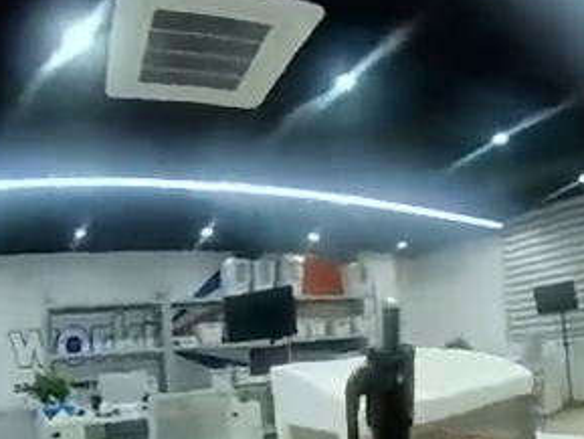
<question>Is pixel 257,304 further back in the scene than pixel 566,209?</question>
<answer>No.</answer>
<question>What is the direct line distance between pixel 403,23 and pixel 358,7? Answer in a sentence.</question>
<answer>The actual distance between pixel 403,23 and pixel 358,7 is close to 0.30 m.</answer>
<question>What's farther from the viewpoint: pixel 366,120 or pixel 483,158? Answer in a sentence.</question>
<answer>For pixel 366,120 versus pixel 483,158, the deeper object is pixel 483,158.</answer>
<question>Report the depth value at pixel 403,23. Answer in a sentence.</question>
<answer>Pixel 403,23 lies at roughly 2.33 m from the camera.</answer>
